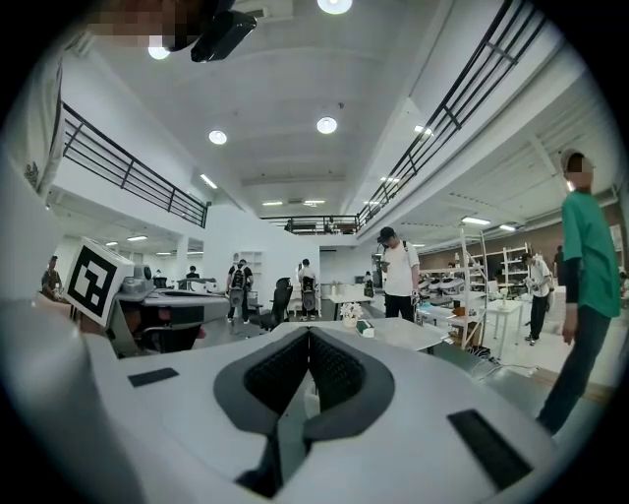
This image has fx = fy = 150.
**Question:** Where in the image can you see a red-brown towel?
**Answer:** There isn't a red-brown towel in this view.

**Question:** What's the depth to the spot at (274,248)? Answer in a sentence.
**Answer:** The spot at (274,248) sits about 4.31 m away.

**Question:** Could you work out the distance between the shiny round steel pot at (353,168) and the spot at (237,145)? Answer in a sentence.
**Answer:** I can't tell, because I don't see any shiny round steel pot.

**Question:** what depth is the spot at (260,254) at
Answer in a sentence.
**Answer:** The camera is 4.25 m from the spot at (260,254).

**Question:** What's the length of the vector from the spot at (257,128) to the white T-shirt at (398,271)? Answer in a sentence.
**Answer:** I'd say 5.65 m.

